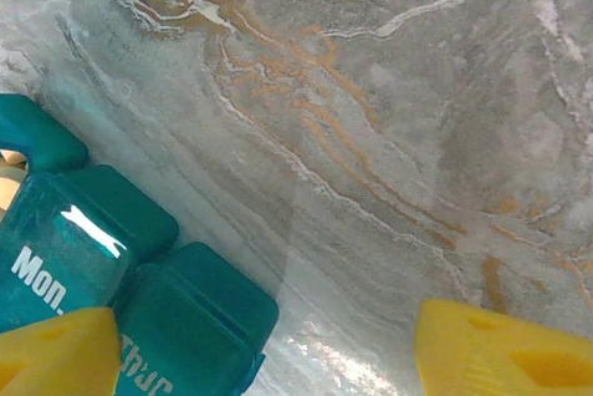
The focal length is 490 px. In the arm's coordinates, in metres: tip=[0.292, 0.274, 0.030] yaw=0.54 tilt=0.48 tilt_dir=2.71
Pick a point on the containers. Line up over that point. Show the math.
Containers: pixel (67, 267)
Spot straight below the gripper: (274, 315)
Error right in the picture: about -0.040 m
Error up in the picture: about 0.011 m
Picture right, in the arm's axes = (cos(yaw), sin(yaw)) = (cos(0.54), sin(0.54)) = (0.858, 0.514)
Picture up, in the arm's axes = (-sin(yaw), cos(yaw)) = (-0.514, 0.858)
Move = error right * picture right + error up * picture up = -0.040 * (0.858, 0.514) + 0.011 * (-0.514, 0.858) = (-0.040, -0.011) m
New position = tip + move = (0.292, 0.274) + (-0.040, -0.011) = (0.252, 0.263) m
Length of the move = sqrt((-0.040)^2 + (-0.011)^2) = 0.041 m
Lined up already (within 0.02 m)? 0.041 >= 0.02, so no
